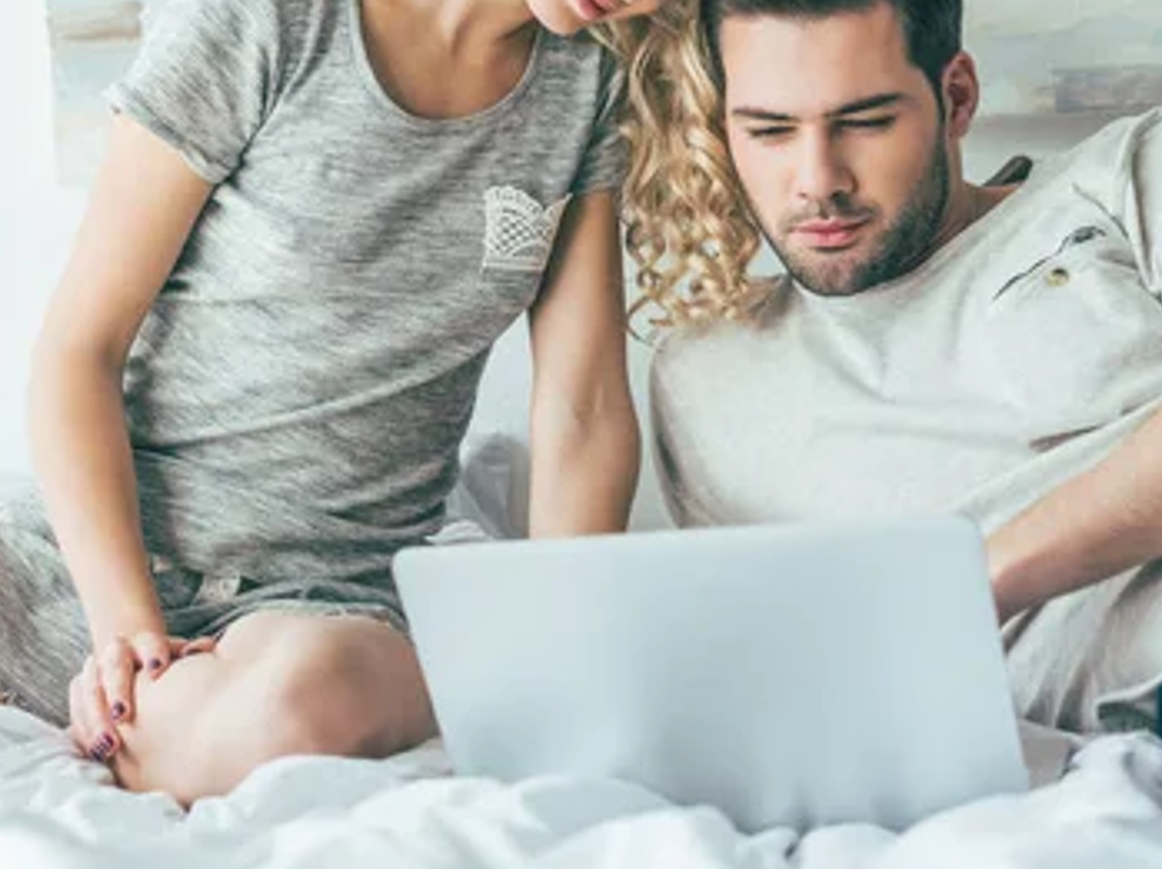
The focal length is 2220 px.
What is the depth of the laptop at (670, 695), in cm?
116.4
